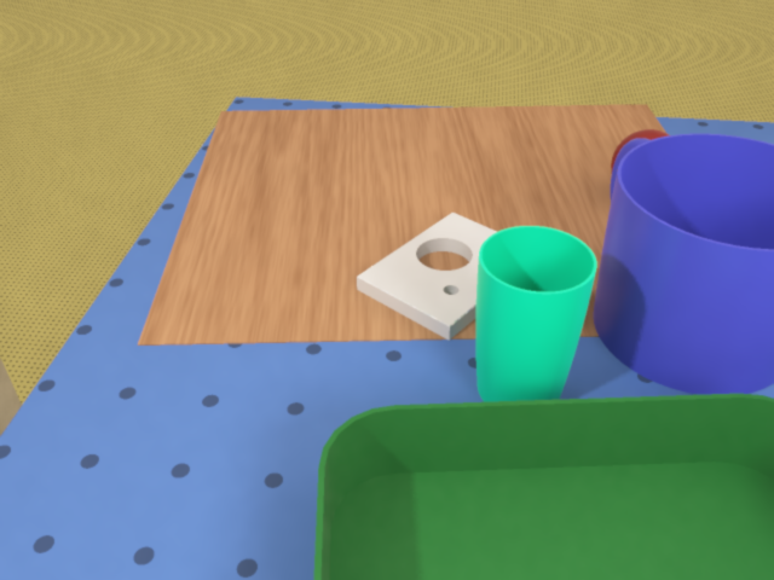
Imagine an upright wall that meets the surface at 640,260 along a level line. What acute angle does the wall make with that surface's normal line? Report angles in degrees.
89 deg

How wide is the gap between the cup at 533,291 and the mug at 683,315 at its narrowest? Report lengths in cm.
2.7 centimeters

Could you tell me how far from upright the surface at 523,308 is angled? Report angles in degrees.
1 deg

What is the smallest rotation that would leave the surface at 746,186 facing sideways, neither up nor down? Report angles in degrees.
1 deg

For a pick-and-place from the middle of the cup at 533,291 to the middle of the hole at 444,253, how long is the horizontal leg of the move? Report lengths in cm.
9.6 centimeters

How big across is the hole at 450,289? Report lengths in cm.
0.8 centimeters

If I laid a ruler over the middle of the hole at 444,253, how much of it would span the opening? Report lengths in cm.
3.1 centimeters

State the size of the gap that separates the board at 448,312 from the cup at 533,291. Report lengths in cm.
2.4 centimeters

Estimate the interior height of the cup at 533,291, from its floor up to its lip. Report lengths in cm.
7.1 centimeters

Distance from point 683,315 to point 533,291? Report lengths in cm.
7.8 centimeters

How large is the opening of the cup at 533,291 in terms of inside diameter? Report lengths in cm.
4.4 centimeters

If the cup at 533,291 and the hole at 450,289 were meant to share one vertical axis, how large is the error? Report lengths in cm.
6.6 centimeters

